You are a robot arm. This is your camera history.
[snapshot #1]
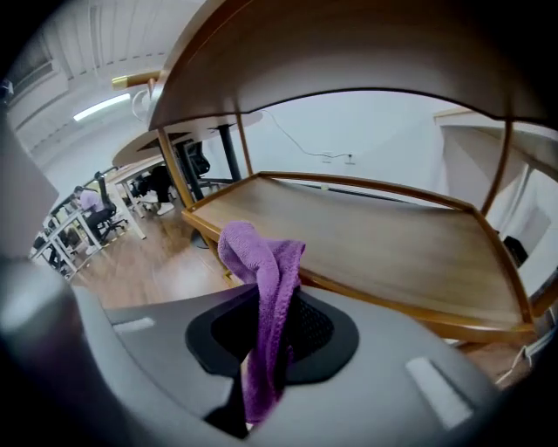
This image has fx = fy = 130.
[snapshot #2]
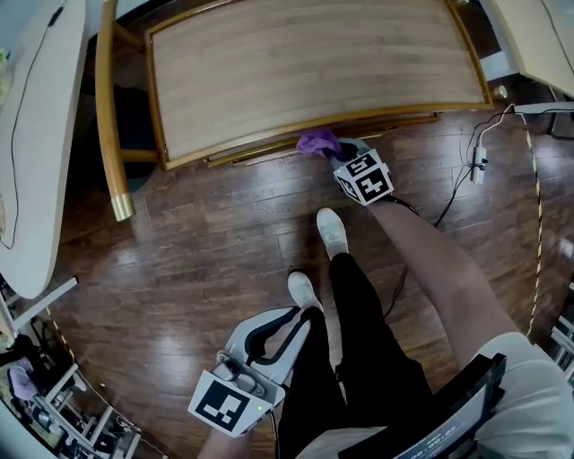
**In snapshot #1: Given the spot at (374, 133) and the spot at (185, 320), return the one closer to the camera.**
the spot at (185, 320)

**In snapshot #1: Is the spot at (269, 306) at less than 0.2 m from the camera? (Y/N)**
Y

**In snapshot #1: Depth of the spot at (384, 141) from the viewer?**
approx. 0.639 m

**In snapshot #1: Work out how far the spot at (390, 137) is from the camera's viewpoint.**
approx. 0.602 m

